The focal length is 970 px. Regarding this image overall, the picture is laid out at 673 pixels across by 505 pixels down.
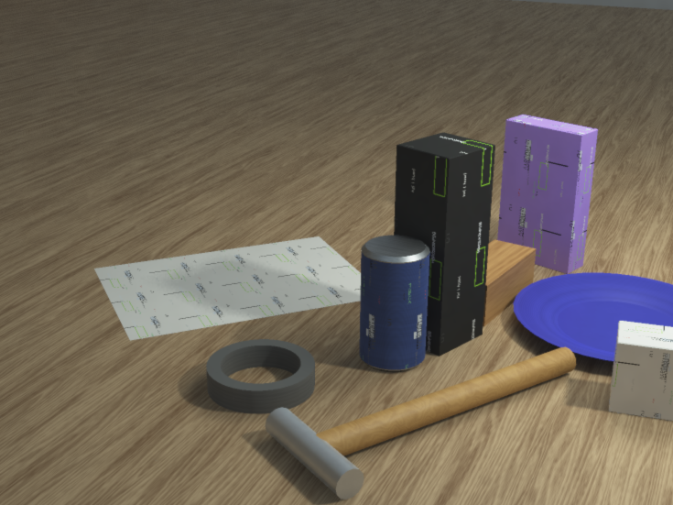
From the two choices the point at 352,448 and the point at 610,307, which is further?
the point at 610,307

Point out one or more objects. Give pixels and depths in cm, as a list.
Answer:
- plate (599, 308): 108.6 cm
- box (449, 228): 93.7 cm
- hammer (403, 419): 83.5 cm

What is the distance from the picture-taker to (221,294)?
112.3 cm

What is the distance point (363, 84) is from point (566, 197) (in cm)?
111.5

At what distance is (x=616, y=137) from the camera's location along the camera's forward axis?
1.794 meters

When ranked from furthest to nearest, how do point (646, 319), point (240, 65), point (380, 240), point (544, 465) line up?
point (240, 65) > point (646, 319) > point (380, 240) > point (544, 465)

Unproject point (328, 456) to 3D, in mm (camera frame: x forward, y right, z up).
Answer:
(771, -7, -162)

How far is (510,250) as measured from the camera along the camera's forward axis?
112.5cm

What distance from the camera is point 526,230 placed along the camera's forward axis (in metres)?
1.211

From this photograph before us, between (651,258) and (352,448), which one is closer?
(352,448)

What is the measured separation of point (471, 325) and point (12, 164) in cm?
92.4

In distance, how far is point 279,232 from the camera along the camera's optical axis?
51.82 inches

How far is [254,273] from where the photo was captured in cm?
118.2

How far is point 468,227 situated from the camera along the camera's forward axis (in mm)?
959

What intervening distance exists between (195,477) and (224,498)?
0.124 feet

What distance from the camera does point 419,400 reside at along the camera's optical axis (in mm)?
853

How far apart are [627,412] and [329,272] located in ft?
1.400

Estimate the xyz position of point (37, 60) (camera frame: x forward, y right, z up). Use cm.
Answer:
(245.5, -75.2, 48.4)
